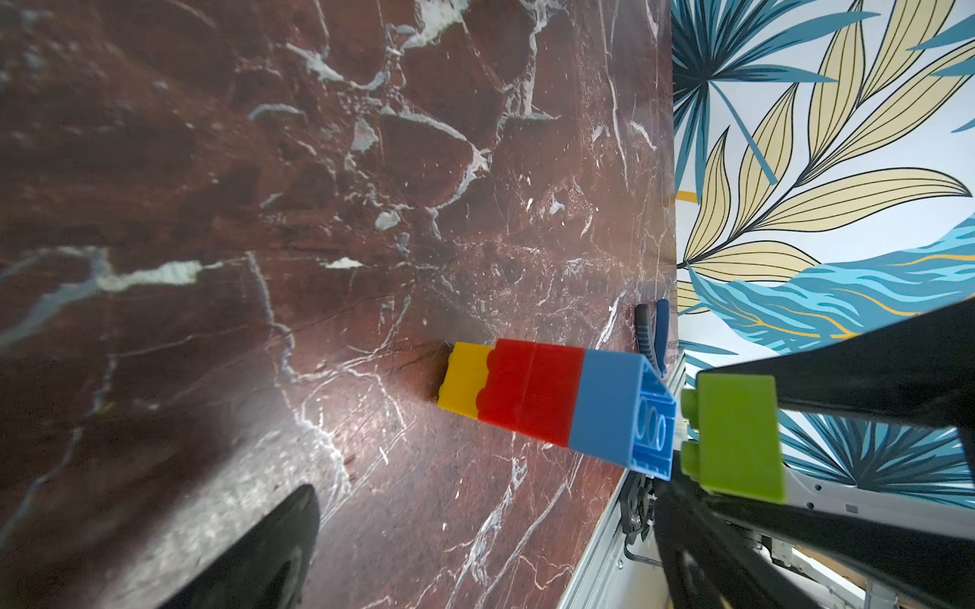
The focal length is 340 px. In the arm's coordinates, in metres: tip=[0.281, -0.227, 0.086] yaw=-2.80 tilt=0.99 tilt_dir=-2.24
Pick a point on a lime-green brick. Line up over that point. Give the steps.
Lime-green brick: pixel (733, 404)
Where the gripper would land: (350, 436)
Gap right in the image ≈ 0.050 m
Gap up in the image ≈ 0.021 m
Image right, in the arm's axes = (cos(yaw), sin(yaw)) = (cos(-2.80), sin(-2.80)) = (-0.942, -0.335)
Image up, in the arm's axes = (-sin(yaw), cos(yaw)) = (0.335, -0.942)
Move = gap right × image right + gap up × image up = 0.050 × (-0.942, -0.335) + 0.021 × (0.335, -0.942) = (-0.040, -0.037) m
Goal = tip + move = (0.281, -0.227) + (-0.040, -0.037) = (0.241, -0.264) m
Length of the move = √((-0.040)² + (-0.037)²) = 0.054 m
Already lined up (within 0.02 m)? 0.054 ≥ 0.02, so no
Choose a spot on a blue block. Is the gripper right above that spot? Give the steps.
Blue block: pixel (624, 402)
Where the gripper would land: (350, 436)
Gap right in the image ≈ 0.033 m
Gap up in the image ≈ 0.022 m
Image right, in the arm's axes = (cos(yaw), sin(yaw)) = (cos(-2.80), sin(-2.80)) = (-0.942, -0.335)
Image up, in the arm's axes = (-sin(yaw), cos(yaw)) = (0.335, -0.942)
Move = gap right × image right + gap up × image up = 0.033 × (-0.942, -0.335) + 0.022 × (0.335, -0.942) = (-0.024, -0.032) m
Goal = tip + move = (0.281, -0.227) + (-0.024, -0.032) = (0.257, -0.259) m
Length of the move = √((-0.024)² + (-0.032)²) = 0.040 m
Lined up (within 0.02 m)? 0.040 ≥ 0.02, so no
